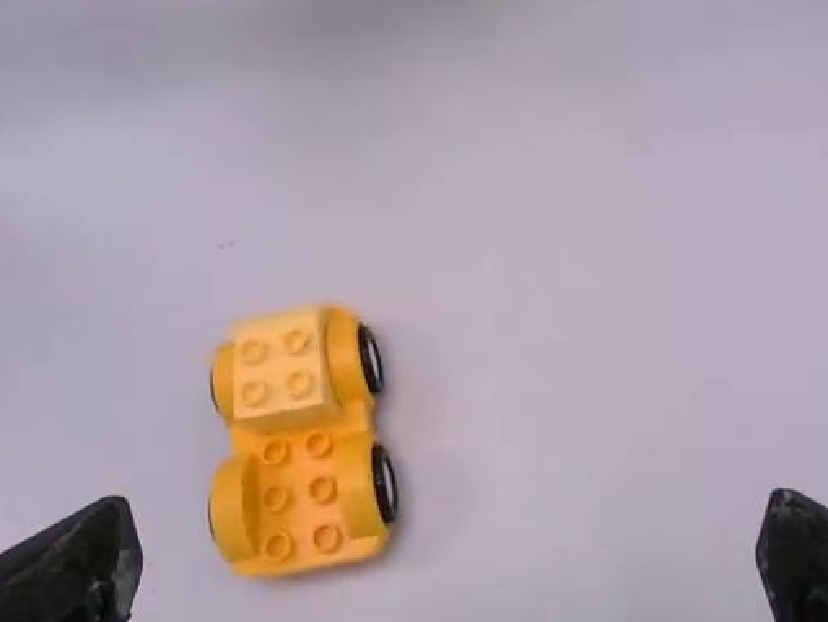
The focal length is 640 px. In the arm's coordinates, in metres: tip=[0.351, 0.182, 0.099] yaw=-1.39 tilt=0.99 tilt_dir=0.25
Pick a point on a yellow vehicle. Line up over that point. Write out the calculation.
Yellow vehicle: pixel (305, 492)
Going straight down, the gripper lands at: (496, 606)
Offset right in the image ≈ -0.064 m
Offset up in the image ≈ 0.036 m
Image right, in the arm's axes = (cos(yaw), sin(yaw)) = (cos(-1.39), sin(-1.39)) = (0.180, -0.984)
Image up, in the arm's axes = (-sin(yaw), cos(yaw)) = (0.984, 0.180)
Move = offset right × image right + offset up × image up = -0.064 × (0.180, -0.984) + 0.036 × (0.984, 0.180) = (0.024, 0.069) m
Target = tip + move = (0.351, 0.182) + (0.024, 0.069) = (0.375, 0.251) m
Distance to move = √(0.024² + 0.069²) = 0.073 m
Lined up before the move (within 0.02 m)? 0.073 ≥ 0.02, so no
